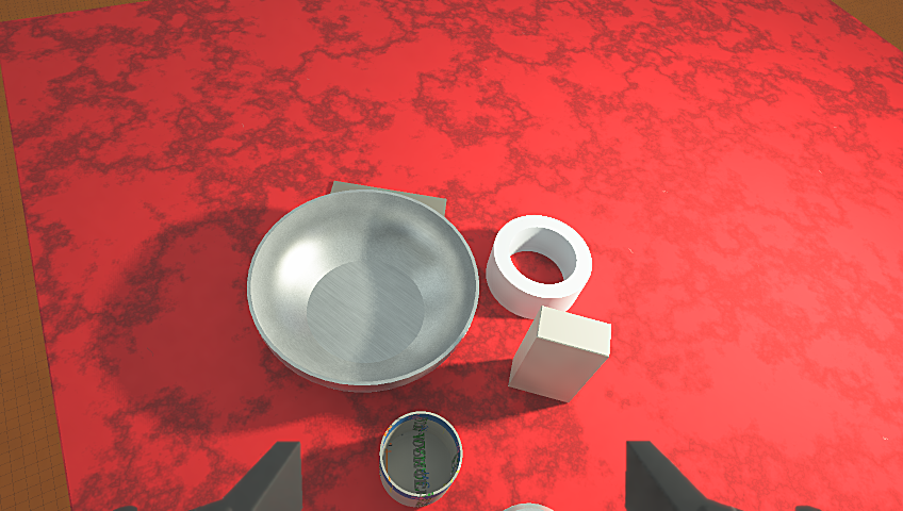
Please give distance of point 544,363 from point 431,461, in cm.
13.8 cm

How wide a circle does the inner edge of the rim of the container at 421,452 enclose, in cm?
6.7 cm

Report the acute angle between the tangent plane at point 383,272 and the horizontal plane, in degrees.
0°

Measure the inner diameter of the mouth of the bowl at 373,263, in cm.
21.5 cm

